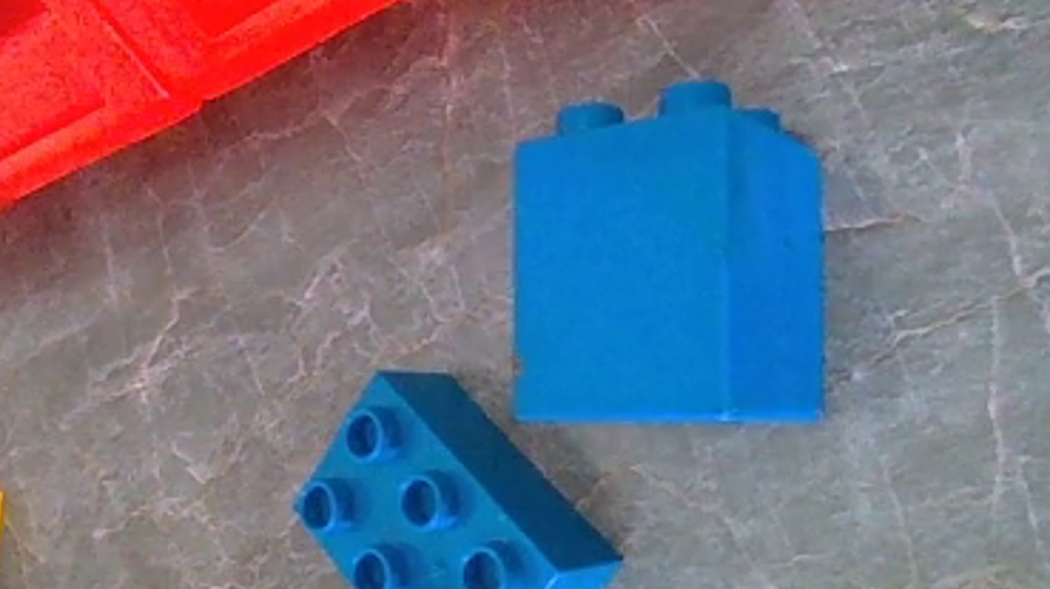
Input: Assuming the studded blue brick at (476,564) stays put, should the blue lego at (667,243) be carried down or up in the picture to reach it?
Output: down
Input: Is the blue lego at (667,243) wider than a width of 0.02 meters?
Output: yep
Input: Which direction, right or left, gets the studded blue brick at (476,564) over to the blue lego at (667,243)?
Output: right
